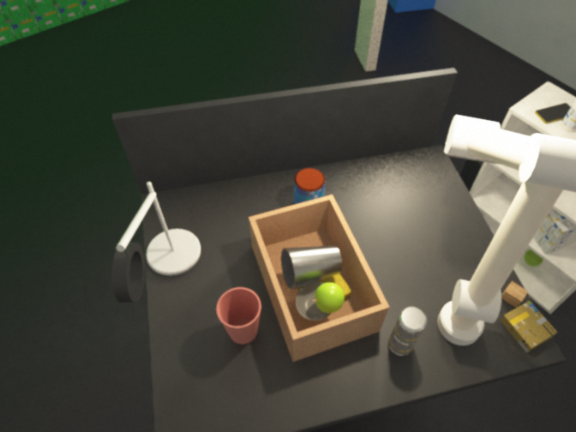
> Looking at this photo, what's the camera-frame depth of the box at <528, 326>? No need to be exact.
39 in
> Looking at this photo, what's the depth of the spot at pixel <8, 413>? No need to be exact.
72 in
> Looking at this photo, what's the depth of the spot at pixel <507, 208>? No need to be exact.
80 in
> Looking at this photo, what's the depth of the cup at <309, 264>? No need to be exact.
39 in
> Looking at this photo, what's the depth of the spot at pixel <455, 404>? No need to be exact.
72 in
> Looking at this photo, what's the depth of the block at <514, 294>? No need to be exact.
41 in
